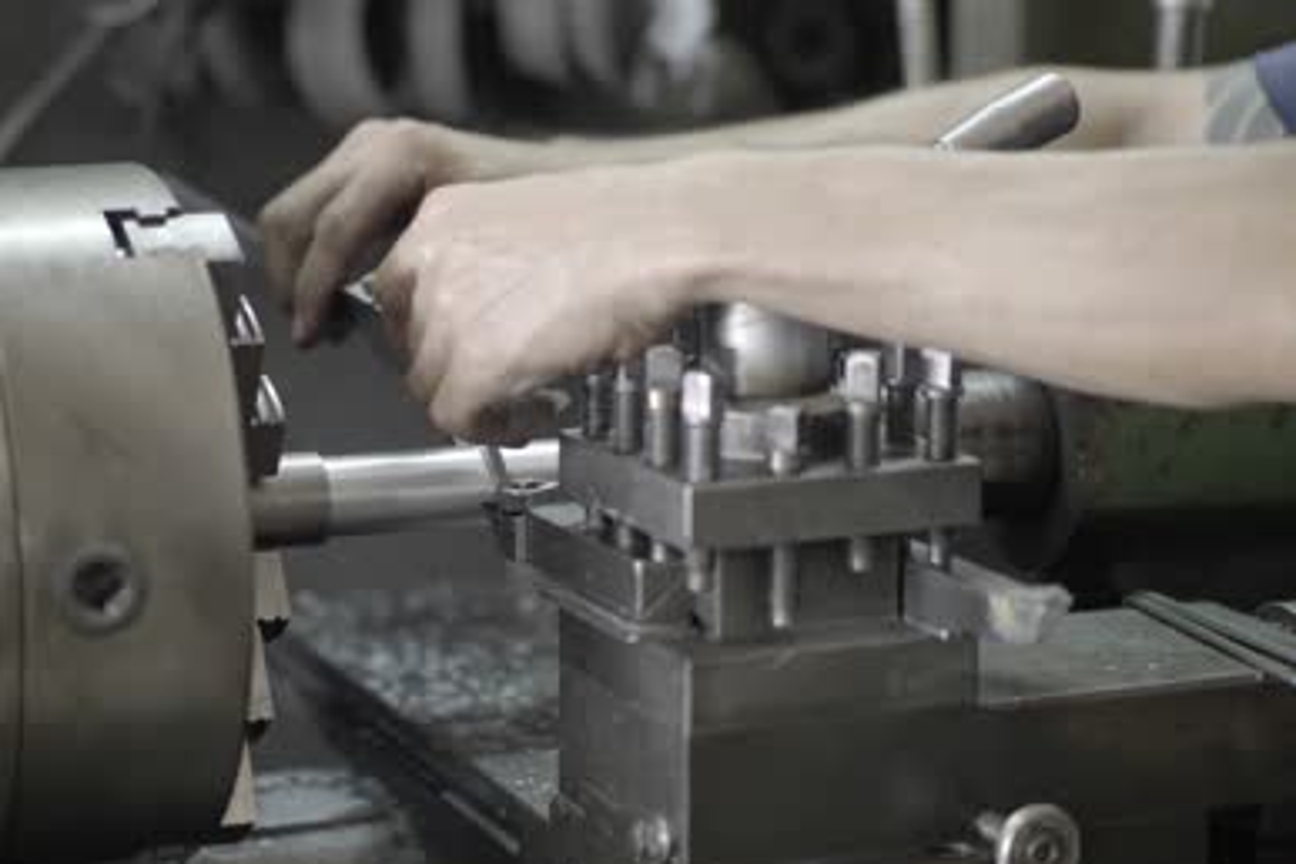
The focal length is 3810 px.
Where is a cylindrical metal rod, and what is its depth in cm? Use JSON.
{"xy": [383, 490], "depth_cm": 121.3}
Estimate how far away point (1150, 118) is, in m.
1.621
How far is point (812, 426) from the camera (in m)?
1.062
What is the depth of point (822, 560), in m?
1.065
